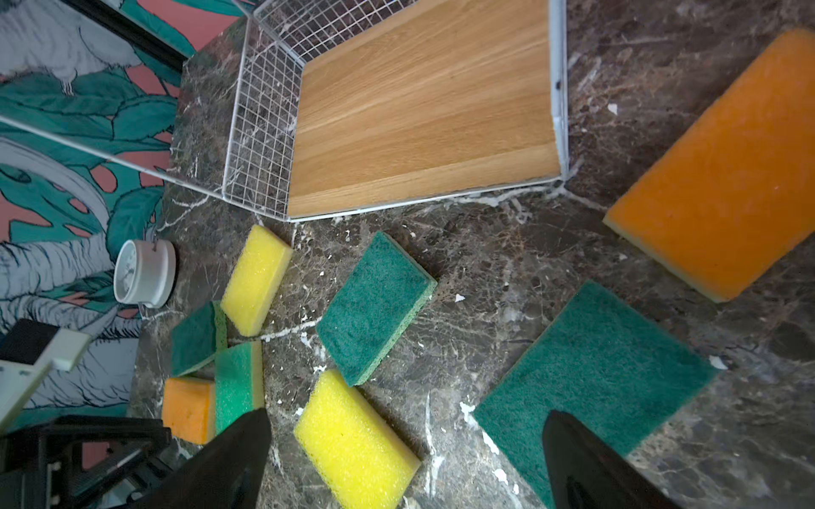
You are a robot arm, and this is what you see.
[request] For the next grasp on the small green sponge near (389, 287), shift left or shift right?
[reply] left
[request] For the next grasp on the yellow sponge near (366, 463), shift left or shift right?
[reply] left
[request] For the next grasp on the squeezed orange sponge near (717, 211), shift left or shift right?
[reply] right
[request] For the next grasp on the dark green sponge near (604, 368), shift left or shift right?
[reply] right
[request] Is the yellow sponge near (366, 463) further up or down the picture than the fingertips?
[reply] down
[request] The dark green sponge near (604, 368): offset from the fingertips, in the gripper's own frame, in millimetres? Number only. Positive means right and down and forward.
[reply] 118, 37, 59
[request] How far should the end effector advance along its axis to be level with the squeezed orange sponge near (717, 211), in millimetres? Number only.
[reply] 82
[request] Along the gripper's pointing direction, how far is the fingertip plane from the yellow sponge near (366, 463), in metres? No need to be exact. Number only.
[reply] 0.08
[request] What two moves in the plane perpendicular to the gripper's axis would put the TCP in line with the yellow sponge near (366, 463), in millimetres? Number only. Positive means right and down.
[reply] -29, 157
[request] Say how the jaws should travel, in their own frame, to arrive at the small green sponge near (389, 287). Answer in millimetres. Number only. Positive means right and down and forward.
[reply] -10, 42, 152
